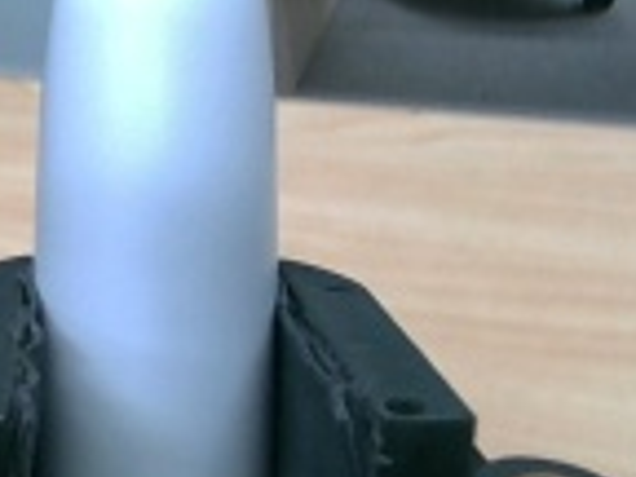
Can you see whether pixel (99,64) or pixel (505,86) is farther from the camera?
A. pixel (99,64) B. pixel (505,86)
B
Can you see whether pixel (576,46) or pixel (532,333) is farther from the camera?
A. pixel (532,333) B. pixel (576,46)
B
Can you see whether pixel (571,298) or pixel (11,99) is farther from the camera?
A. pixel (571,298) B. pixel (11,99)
B
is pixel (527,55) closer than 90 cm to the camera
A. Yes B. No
B
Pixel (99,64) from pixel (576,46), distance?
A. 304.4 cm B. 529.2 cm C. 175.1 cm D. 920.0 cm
C
